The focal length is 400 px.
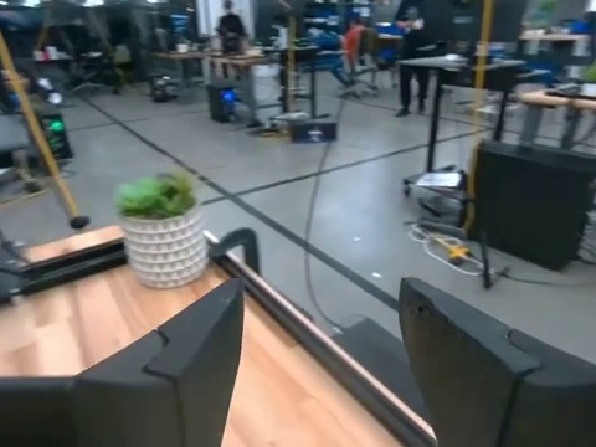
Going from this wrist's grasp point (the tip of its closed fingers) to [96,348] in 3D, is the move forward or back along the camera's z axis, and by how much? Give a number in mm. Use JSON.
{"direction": "forward", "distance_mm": 427}

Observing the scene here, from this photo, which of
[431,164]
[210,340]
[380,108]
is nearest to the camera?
[210,340]

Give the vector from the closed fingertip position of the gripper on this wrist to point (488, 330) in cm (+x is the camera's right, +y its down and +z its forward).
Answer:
(2.8, 0.0, -3.5)

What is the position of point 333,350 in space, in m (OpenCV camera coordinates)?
(0.044, 0.162, 0.510)

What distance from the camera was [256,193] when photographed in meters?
3.33

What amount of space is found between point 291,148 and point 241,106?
5.580 feet

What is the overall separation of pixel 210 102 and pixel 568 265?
484.1 cm

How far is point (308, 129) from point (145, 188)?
4.13 m

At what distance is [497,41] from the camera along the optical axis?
2.18 metres

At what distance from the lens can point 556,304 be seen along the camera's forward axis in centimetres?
193.6

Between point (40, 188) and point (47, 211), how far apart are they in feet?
2.08

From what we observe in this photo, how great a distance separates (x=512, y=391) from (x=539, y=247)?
8.238 ft

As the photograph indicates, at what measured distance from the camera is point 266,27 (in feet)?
15.54

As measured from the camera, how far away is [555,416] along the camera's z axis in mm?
54

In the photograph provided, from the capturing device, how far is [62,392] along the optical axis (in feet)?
0.11

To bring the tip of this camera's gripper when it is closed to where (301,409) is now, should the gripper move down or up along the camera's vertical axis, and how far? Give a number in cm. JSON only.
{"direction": "down", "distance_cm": 19.0}

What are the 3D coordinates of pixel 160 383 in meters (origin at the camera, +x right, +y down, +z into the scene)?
(-0.019, 0.022, 0.053)

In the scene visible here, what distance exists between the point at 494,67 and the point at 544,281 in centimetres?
120.9

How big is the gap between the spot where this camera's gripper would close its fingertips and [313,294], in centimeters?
199.3

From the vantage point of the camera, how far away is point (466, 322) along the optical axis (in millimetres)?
78

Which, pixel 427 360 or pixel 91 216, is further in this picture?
pixel 91 216

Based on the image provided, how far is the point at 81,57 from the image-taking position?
240.18 inches

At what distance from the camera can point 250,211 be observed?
9.871 feet

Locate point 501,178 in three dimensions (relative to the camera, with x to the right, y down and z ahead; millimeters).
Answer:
(1103, -246, 2211)

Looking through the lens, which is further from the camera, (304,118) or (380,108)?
(380,108)

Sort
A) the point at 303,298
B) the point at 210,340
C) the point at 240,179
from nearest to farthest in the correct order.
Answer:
the point at 210,340 < the point at 303,298 < the point at 240,179

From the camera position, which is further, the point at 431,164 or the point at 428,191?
the point at 431,164
